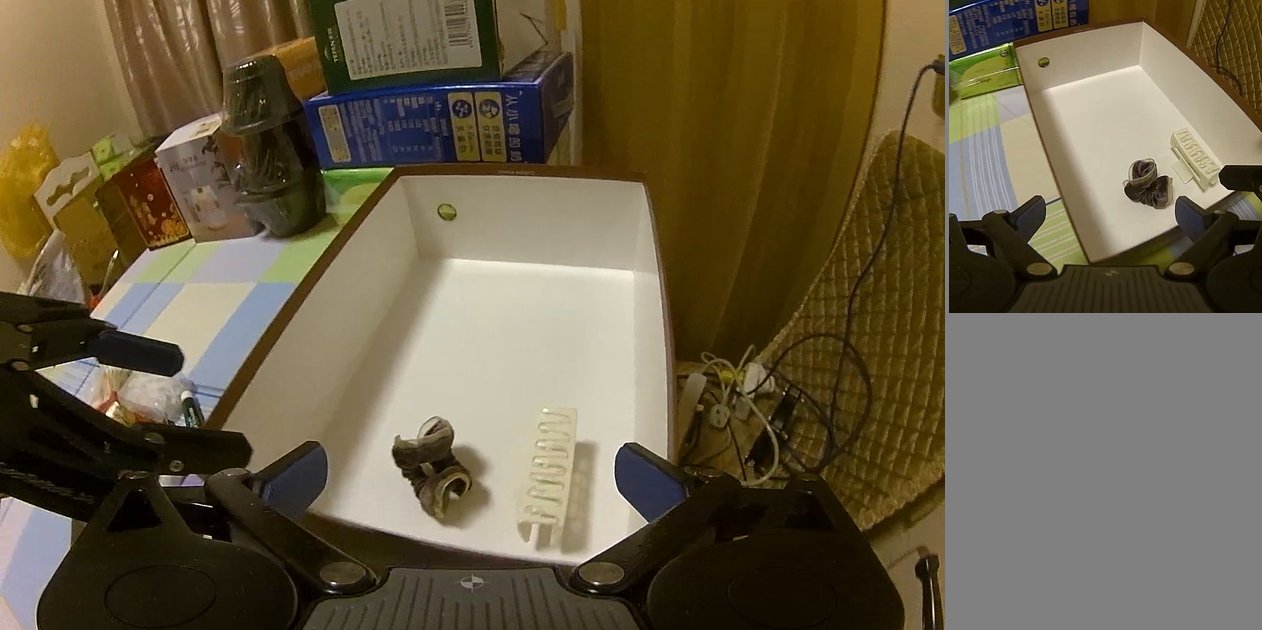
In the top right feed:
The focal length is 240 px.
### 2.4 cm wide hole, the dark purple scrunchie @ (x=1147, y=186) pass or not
No.

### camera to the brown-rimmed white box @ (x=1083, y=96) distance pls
Roughly 43.2 cm.

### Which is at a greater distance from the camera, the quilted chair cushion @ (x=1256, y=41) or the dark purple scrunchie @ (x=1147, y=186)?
The quilted chair cushion.

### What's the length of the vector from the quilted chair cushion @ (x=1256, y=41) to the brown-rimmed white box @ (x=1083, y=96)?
Roughly 54.3 cm.

